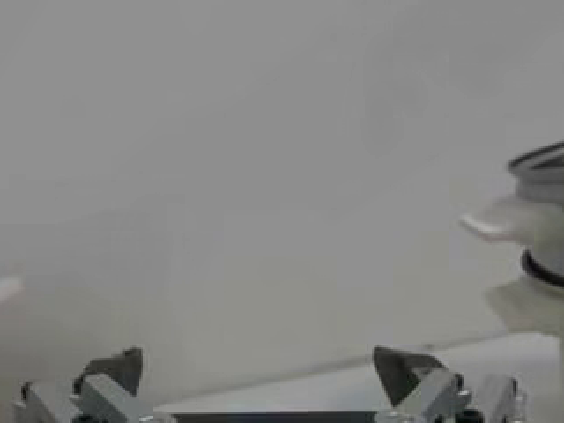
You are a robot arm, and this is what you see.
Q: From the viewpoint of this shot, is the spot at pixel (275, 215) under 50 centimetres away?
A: Nope.
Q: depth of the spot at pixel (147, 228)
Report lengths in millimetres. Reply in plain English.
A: The depth of the spot at pixel (147, 228) is 721 millimetres.
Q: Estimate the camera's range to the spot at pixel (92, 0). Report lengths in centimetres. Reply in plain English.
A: Along the camera's viewing axis, the spot at pixel (92, 0) is 70.1 centimetres out.
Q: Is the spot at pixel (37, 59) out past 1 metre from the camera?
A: Nope.
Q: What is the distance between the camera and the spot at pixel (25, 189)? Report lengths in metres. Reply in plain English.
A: The camera sees the spot at pixel (25, 189) at a depth of 0.729 metres.
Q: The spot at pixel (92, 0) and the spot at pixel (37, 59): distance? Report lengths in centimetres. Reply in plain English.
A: A straight line from the spot at pixel (92, 0) to the spot at pixel (37, 59) would be 10.1 centimetres long.
